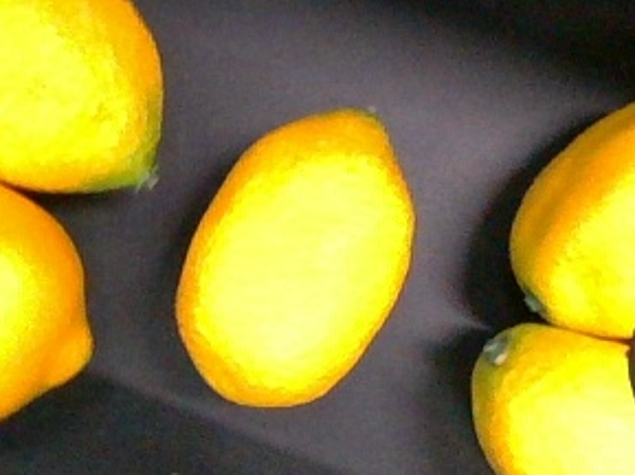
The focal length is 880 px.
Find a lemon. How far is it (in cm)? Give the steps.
Location: (295, 251)
Edges: (217, 392), (383, 125)
Apparent size = √((383 - 217)² + (392 - 125)²) = 314 px
Real size ≈ 8.0 cm
Distance = focal length · real size / apparent size = 880 · 8.0 / 314 = 22.4 cm
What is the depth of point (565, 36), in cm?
27.5
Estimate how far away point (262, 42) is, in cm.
27.0
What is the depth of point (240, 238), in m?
0.21
